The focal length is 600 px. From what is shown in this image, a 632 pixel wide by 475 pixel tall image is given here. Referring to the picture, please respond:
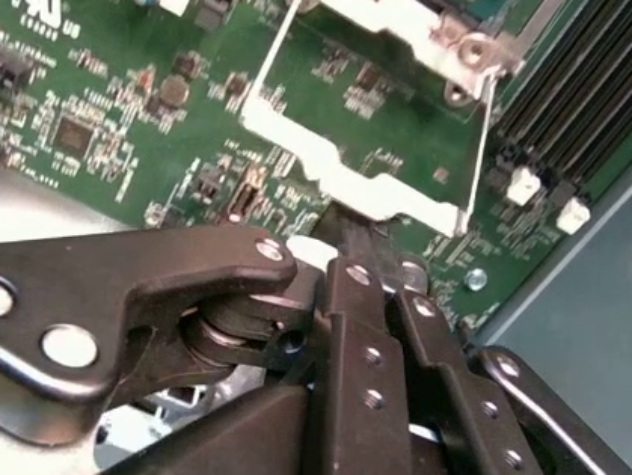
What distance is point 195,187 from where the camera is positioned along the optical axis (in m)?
0.204

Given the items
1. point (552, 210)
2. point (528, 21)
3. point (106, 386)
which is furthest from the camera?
point (552, 210)

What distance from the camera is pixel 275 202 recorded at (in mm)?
207

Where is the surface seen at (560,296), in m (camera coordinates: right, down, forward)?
(0.083, 0.020, 0.204)

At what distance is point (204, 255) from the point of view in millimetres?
100

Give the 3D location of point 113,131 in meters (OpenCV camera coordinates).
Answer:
(-0.066, -0.034, 0.195)

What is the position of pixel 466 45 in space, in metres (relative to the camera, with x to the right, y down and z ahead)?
(0.043, -0.055, 0.175)

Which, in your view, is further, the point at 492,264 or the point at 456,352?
the point at 492,264

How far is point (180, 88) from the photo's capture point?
187 mm

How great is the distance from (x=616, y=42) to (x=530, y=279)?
83 mm

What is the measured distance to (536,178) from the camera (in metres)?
0.185

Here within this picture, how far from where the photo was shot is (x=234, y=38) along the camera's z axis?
0.181 meters

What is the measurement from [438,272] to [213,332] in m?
0.126

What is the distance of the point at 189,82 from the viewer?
7.38 inches

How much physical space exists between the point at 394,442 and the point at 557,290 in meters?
0.151

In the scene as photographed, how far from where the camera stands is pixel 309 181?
7.97 inches

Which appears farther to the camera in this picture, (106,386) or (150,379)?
(150,379)

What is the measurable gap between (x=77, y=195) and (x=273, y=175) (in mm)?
68

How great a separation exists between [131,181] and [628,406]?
0.543ft

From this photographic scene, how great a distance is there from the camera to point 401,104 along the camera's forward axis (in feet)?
0.625

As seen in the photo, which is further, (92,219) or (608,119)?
(92,219)

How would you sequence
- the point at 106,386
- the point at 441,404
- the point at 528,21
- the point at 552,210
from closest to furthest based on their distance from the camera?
the point at 106,386, the point at 441,404, the point at 528,21, the point at 552,210

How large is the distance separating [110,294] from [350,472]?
0.039 metres
